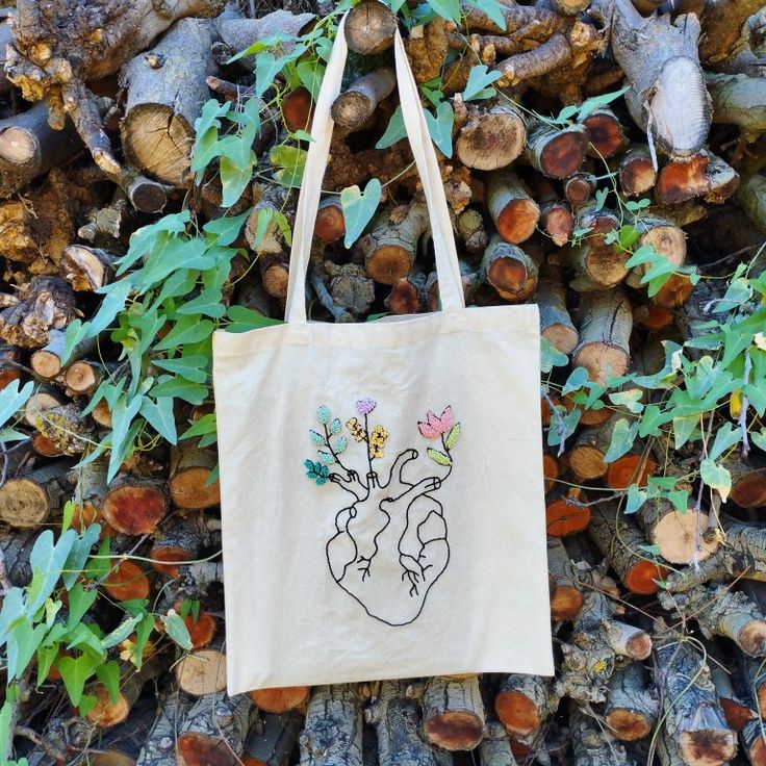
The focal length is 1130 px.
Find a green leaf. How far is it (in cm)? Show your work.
Pixel: (47, 565)
Opposite edges: (30, 613), (67, 530)
Size in the image = √((67 − 30)² + (613 − 530)²) = 91 px
Physical size ≈ 10.5 cm
Depth = focal length × physical size ÷ size in the image = 1130 × 10.5 ÷ 91 = 130.4 cm
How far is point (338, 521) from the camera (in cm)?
128.5
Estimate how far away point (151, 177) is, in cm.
138.4
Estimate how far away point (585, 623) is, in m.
1.43
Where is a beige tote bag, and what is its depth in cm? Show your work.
Pixel: (380, 475)
Opposite edges: (385, 678), (396, 43)
Size in the image = √((396 − 385)² + (678 − 43)²) = 635 px
Physical size ≈ 71.7 cm
Depth = focal length × physical size ÷ size in the image = 1130 × 71.7 ÷ 635 = 127.6 cm
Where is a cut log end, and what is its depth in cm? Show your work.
Pixel: (159, 142)
Opposite edges: (136, 106), (185, 183)
Size in the image = √((185 − 136)² + (183 − 106)²) = 91 px
Physical size ≈ 10.9 cm
Depth = focal length × physical size ÷ size in the image = 1130 × 10.9 ÷ 91 = 135.4 cm
